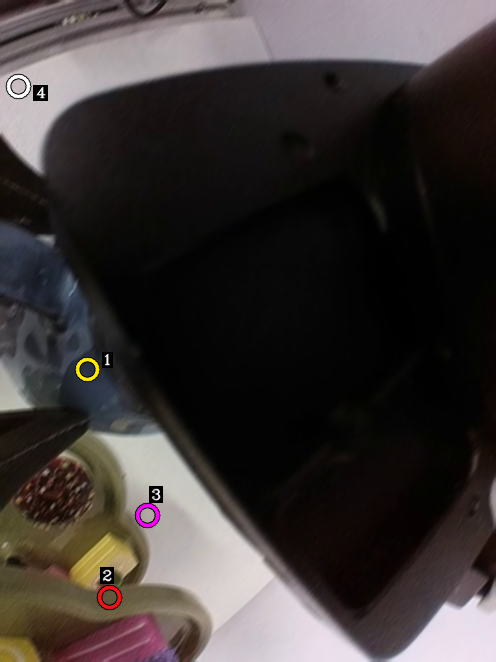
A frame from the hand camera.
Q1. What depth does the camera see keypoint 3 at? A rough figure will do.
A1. 31 cm

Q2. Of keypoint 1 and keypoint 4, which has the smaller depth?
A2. keypoint 1

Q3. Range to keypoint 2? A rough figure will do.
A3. 14 cm

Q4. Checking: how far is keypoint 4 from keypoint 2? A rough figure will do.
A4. 33 cm

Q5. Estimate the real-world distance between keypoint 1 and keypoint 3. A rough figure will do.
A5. 30 cm

